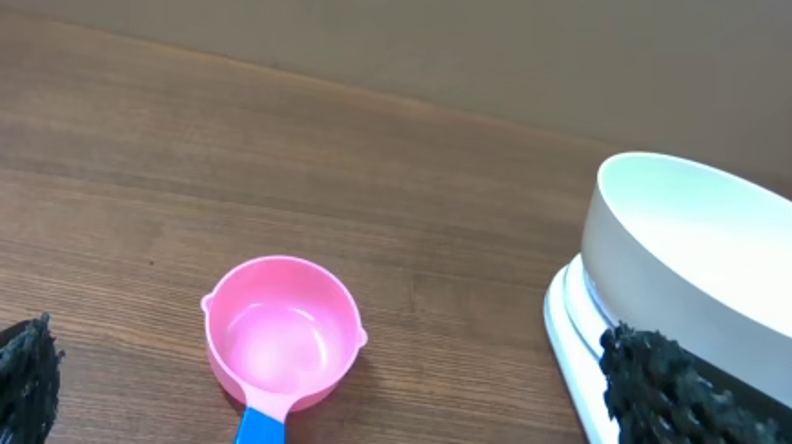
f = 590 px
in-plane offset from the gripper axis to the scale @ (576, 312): right by 13.4 centimetres; down by 16.3 centimetres
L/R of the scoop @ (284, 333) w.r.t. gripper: left
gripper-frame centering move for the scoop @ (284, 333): left by 3.0 centimetres; down by 14.9 centimetres
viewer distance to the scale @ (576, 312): 34.0 centimetres
